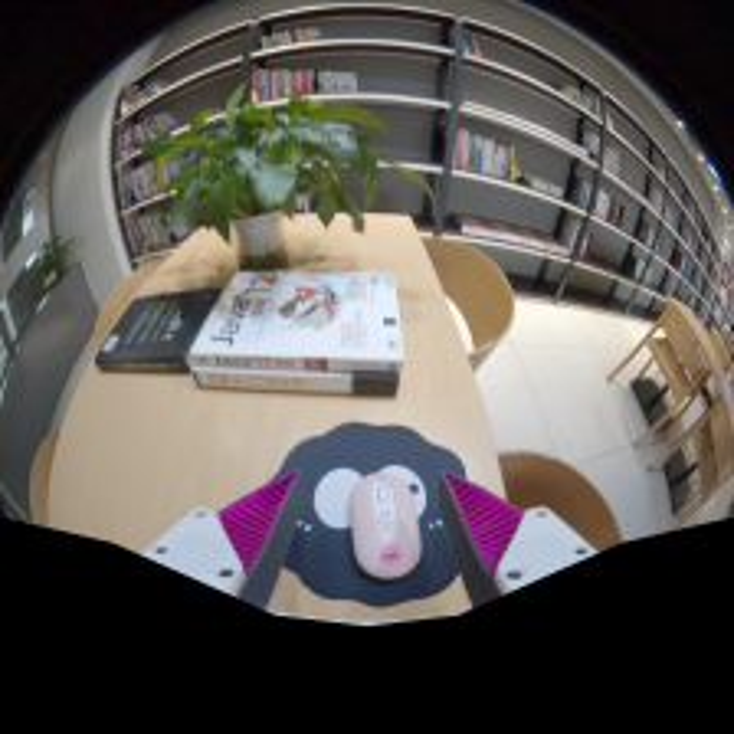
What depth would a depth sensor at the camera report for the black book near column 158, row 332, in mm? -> 367
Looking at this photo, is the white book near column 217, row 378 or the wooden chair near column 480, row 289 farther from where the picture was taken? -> wooden chair
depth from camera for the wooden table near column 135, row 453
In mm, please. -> 260
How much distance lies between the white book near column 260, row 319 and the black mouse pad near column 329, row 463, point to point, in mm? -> 203
